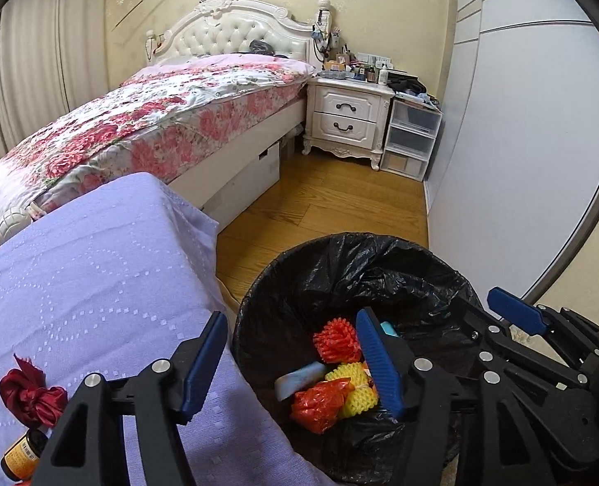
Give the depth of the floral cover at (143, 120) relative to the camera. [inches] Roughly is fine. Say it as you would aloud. Twenty inches.
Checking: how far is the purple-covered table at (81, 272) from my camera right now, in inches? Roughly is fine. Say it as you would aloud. Six inches.
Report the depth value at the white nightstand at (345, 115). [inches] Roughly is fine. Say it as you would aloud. Fifty-six inches.
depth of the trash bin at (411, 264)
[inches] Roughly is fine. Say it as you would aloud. Twelve inches.
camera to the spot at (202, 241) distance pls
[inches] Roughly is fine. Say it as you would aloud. Twelve inches.
